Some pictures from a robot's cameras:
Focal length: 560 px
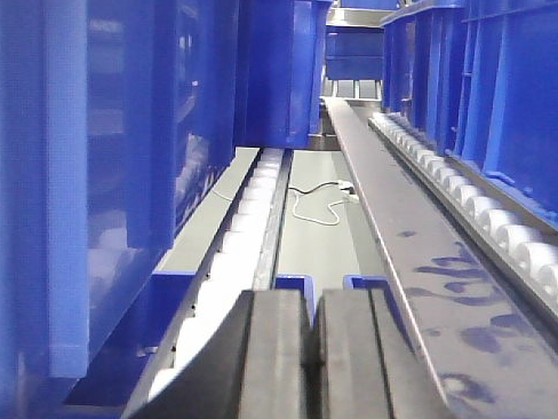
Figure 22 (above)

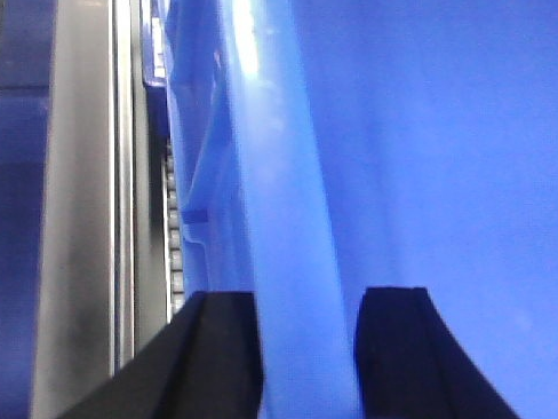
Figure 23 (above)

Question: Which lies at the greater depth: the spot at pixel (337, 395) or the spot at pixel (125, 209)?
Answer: Farther: the spot at pixel (125, 209)

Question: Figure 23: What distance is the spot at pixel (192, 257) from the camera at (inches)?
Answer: It's 10.3 inches away.

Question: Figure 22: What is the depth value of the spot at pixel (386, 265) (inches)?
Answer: I'd say 12.6 inches.

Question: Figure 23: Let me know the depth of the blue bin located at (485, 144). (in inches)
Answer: It's about 11.6 inches away.

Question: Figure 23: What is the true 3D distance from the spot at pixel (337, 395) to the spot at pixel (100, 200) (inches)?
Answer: It's about 9.8 inches.

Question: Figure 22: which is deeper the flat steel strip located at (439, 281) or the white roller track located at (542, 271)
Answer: The white roller track, it's more distant.

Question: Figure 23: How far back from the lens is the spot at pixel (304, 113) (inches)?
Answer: Its depth is about 4.6 inches.

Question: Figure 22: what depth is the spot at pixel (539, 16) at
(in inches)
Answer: Around 14.5 inches.

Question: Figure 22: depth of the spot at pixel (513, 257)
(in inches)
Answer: It's 13.9 inches away.

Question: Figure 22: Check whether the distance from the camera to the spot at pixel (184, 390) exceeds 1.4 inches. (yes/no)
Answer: yes

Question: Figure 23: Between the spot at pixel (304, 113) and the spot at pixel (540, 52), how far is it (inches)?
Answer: I get 10.5 inches.

